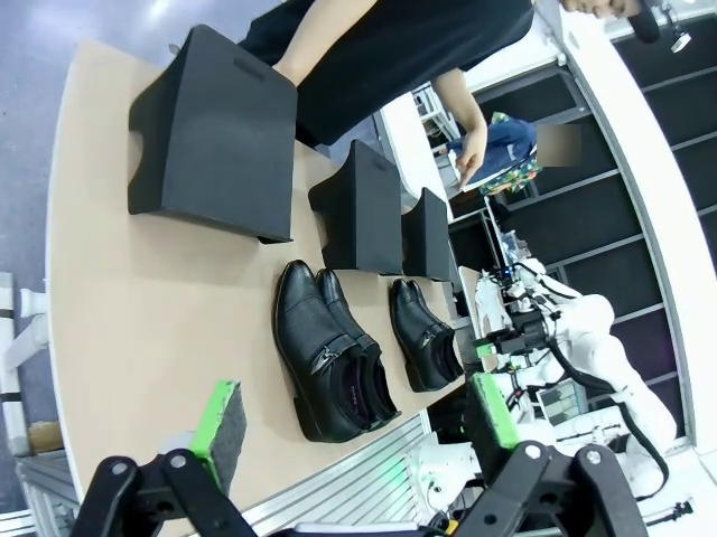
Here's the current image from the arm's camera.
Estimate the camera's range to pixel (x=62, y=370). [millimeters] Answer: 284 mm
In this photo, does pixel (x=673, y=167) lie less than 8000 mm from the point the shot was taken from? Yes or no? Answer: yes
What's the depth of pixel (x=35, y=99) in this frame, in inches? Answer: 44.3 in
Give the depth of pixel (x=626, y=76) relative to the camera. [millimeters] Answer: 3865 mm
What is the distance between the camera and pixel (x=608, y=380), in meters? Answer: 0.786 m
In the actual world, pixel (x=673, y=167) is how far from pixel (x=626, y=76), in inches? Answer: 51.3 in
